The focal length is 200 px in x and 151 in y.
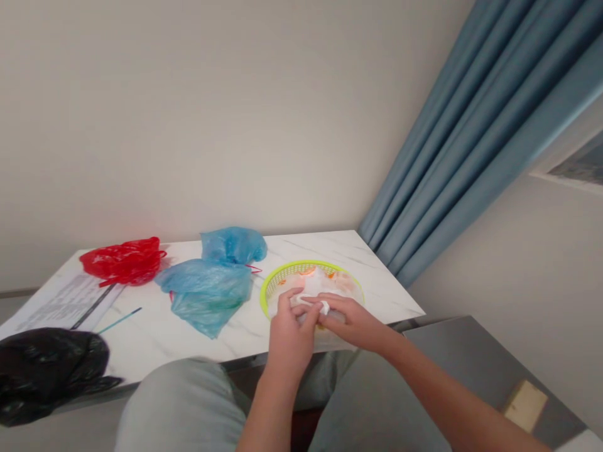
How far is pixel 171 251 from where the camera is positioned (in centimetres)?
83.9

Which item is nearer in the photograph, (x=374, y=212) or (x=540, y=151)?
(x=540, y=151)

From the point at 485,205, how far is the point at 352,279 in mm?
449

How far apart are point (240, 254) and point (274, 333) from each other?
49.7 centimetres

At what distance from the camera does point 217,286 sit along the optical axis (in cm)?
58.1

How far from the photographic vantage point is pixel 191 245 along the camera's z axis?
85.8 cm

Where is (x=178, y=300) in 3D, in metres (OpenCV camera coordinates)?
(-0.334, 0.270, 0.549)

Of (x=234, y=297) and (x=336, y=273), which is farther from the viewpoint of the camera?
(x=234, y=297)

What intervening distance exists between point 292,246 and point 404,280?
0.539 meters

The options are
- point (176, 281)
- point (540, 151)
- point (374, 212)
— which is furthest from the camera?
point (374, 212)

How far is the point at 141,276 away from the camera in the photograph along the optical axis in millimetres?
682

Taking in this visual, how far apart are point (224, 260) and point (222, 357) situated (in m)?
0.376

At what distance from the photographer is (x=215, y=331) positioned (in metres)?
0.560

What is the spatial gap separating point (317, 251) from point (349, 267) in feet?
0.579

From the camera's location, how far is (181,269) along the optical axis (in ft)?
2.032

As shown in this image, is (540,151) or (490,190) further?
(490,190)

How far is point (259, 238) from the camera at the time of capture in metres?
0.879

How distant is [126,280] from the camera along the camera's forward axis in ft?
2.128

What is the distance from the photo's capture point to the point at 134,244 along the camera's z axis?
779 mm

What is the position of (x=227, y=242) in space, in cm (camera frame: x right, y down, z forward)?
(-28.5, 8.3, 77.7)

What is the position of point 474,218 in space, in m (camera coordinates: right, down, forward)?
(0.500, -0.030, 0.547)

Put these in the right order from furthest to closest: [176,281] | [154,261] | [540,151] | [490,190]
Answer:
[154,261]
[176,281]
[490,190]
[540,151]

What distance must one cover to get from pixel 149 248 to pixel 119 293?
0.701ft
